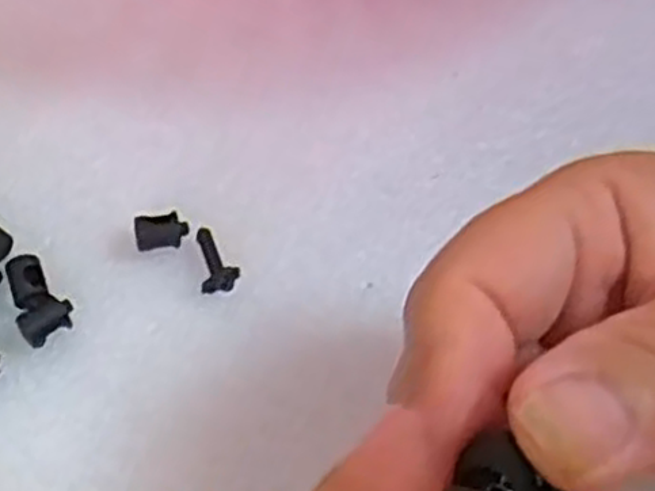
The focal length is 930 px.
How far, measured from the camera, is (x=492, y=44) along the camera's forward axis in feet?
1.01

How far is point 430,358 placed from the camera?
0.17 metres

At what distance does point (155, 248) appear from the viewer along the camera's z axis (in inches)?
9.93

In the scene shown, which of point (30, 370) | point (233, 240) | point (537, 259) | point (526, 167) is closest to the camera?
point (537, 259)

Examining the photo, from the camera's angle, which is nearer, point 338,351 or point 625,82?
point 338,351

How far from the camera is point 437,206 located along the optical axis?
276mm

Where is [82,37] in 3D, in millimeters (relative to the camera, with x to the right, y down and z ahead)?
(-78, -67, 292)

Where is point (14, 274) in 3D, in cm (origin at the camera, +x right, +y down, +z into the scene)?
(-8.3, 0.7, 23.6)

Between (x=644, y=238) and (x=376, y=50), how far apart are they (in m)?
0.15

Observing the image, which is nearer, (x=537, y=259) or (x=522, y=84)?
(x=537, y=259)

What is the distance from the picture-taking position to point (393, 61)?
0.30 m

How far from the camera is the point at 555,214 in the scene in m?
0.18

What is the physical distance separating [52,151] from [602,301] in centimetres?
16.1

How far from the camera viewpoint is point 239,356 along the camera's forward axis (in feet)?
0.80

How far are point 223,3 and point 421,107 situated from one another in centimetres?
7.4

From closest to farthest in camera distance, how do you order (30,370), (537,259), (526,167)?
(537,259), (30,370), (526,167)

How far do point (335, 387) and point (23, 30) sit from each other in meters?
0.15

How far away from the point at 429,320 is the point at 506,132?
0.443ft

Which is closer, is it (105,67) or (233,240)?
(233,240)

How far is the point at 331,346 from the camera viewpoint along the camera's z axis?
24.9 centimetres

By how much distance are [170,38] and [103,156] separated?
49 millimetres

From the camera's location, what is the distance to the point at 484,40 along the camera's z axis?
308mm

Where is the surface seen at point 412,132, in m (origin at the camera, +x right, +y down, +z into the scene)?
(0.024, -0.033, 0.287)
